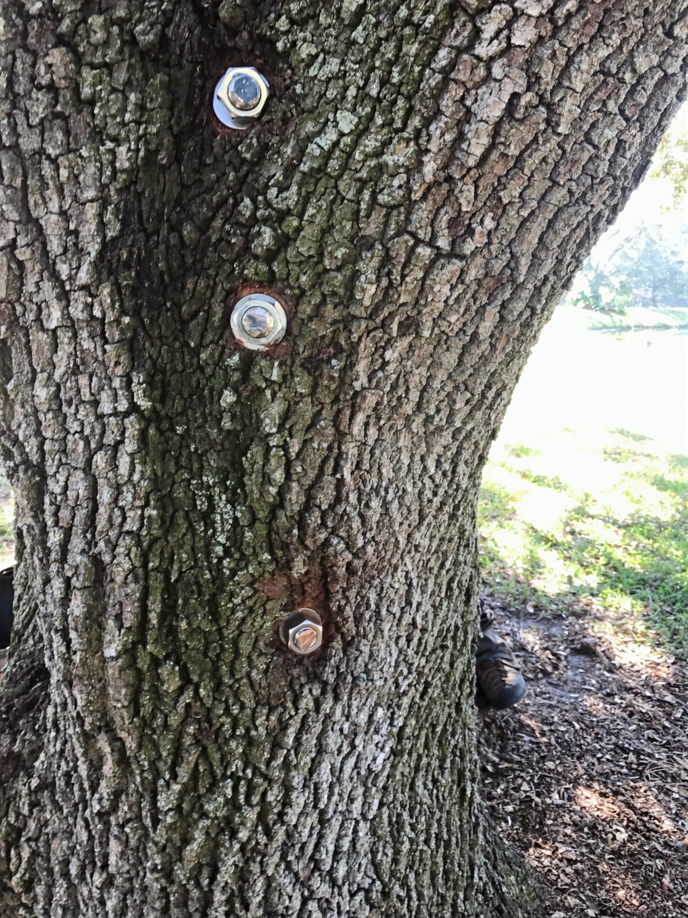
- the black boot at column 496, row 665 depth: 171.1 cm
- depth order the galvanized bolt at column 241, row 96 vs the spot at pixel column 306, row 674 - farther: The spot at pixel column 306, row 674
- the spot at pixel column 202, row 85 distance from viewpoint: 86.9 cm
